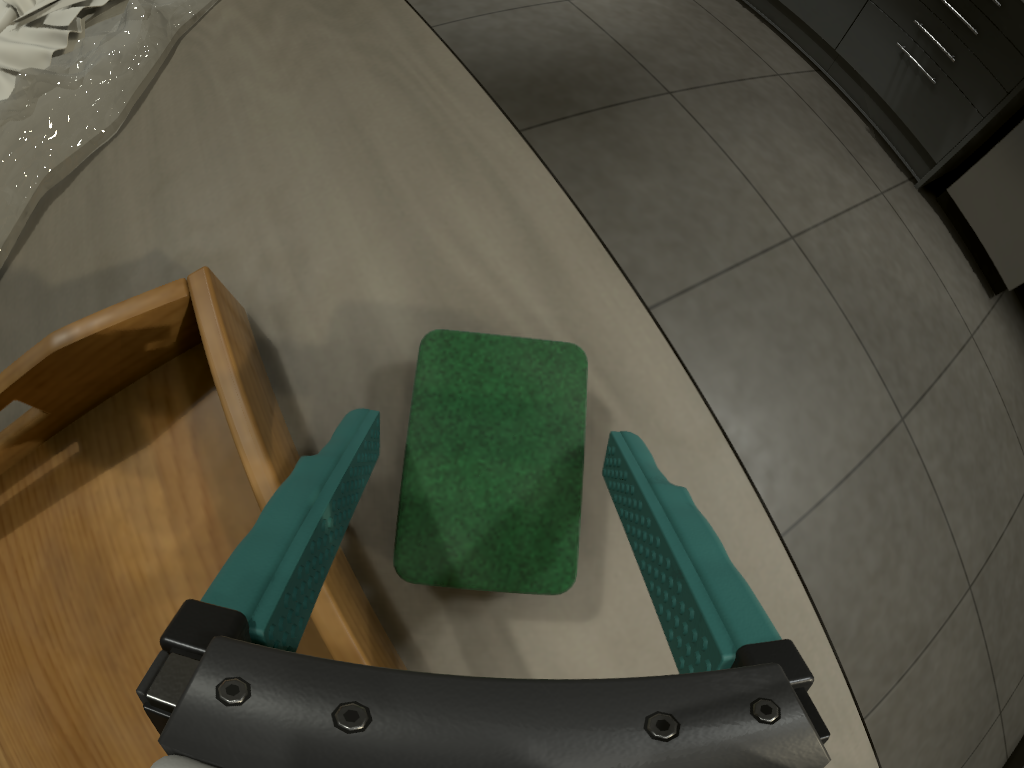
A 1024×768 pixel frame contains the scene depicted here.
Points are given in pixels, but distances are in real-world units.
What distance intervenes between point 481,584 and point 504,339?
0.090m

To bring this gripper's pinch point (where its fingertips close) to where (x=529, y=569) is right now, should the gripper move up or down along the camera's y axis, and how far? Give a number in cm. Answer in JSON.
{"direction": "down", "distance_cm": 4.4}

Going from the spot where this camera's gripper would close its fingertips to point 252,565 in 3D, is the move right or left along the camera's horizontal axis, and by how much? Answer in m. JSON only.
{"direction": "left", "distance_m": 0.042}

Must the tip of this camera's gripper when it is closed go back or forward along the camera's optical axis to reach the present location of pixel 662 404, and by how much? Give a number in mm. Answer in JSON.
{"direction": "forward", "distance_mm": 54}

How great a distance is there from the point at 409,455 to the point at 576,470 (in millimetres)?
60

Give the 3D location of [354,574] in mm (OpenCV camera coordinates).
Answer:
(-64, 77, 186)

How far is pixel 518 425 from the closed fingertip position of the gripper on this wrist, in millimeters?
16

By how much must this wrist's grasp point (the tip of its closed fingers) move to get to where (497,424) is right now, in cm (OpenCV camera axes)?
(0.1, -0.6, 1.2)

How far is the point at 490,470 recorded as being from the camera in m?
0.174

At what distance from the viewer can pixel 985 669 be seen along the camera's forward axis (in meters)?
0.873

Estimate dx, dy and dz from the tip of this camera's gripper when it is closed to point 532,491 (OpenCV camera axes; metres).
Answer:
(0.013, 0.018, 0.006)

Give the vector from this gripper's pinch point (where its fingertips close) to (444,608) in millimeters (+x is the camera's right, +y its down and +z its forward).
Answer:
(-21, 71, 20)

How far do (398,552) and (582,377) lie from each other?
0.304 ft

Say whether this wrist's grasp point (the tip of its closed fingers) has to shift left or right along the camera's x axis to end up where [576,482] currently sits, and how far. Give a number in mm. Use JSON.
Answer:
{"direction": "right", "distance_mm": 29}

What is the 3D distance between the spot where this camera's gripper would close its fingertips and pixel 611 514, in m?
0.071

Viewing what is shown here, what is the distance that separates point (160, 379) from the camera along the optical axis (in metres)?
0.194

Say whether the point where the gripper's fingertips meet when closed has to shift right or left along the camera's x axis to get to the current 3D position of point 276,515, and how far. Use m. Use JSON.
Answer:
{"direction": "left", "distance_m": 0.045}

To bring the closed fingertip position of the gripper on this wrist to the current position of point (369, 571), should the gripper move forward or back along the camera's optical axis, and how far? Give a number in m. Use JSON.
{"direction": "forward", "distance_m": 0.022}

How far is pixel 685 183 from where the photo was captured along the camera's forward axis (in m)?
1.222

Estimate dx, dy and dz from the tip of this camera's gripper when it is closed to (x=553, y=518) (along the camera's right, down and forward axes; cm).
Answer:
(2.1, 2.7, 0.4)
